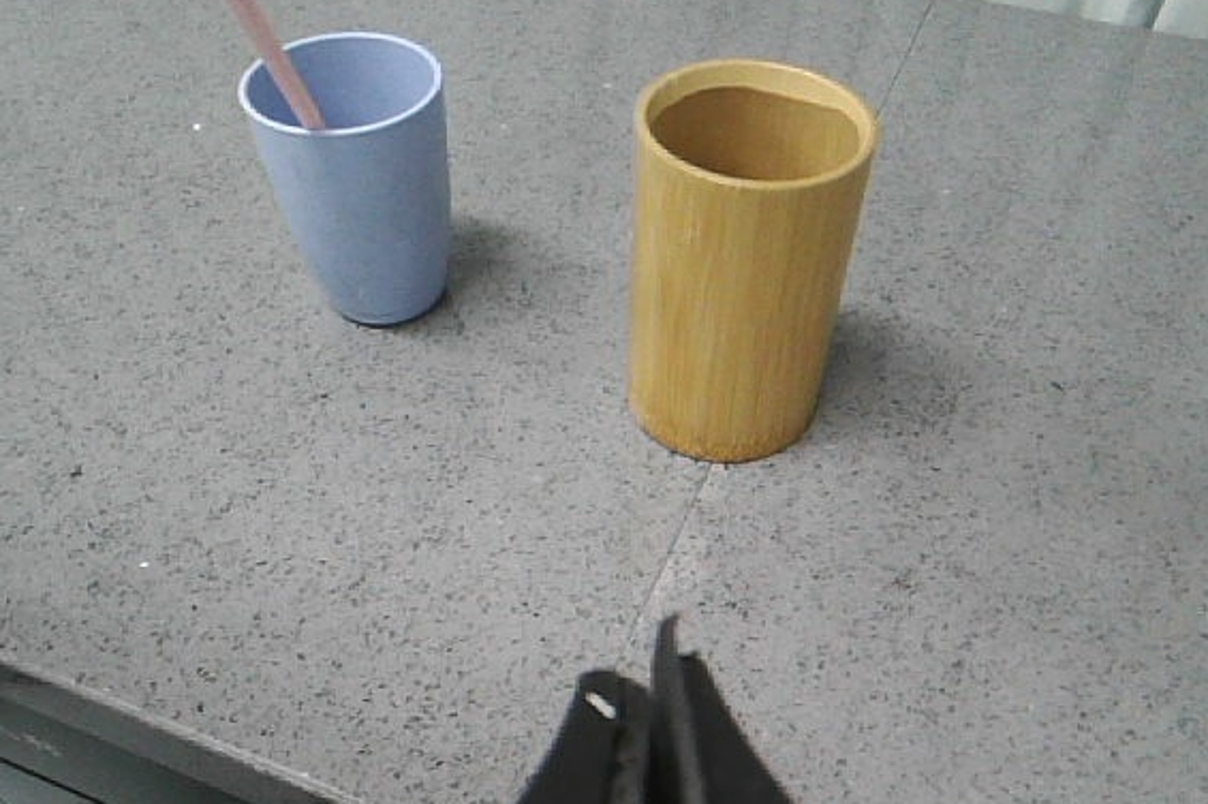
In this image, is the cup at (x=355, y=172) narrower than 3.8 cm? No
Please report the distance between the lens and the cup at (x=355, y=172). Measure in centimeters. 40.7 cm
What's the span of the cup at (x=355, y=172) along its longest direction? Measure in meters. 0.122 m
